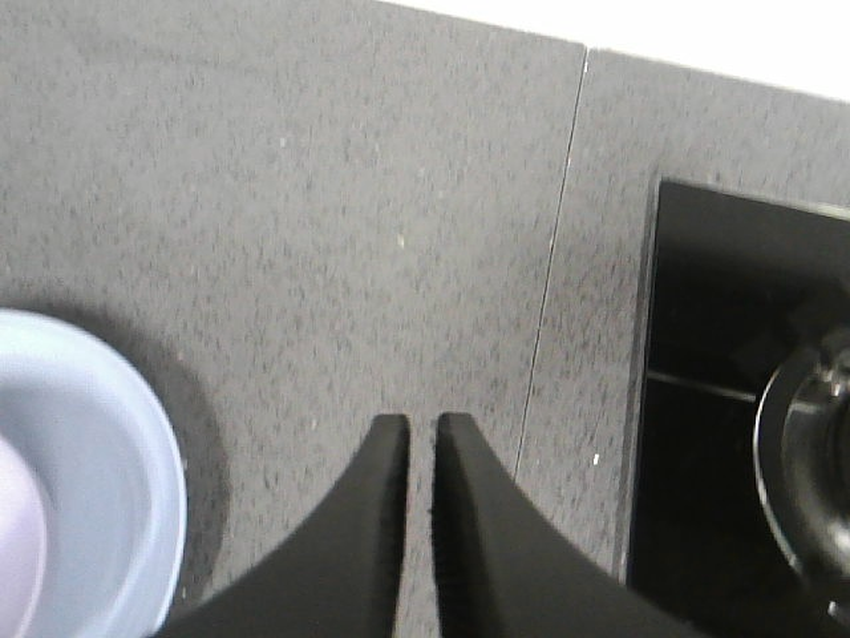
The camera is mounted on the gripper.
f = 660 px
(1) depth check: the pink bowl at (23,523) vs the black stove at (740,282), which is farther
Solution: the black stove
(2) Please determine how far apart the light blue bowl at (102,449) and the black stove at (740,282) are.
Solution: Around 14.4 inches, point to point.
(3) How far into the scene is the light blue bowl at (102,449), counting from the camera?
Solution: The light blue bowl at (102,449) sits about 12.8 inches away.
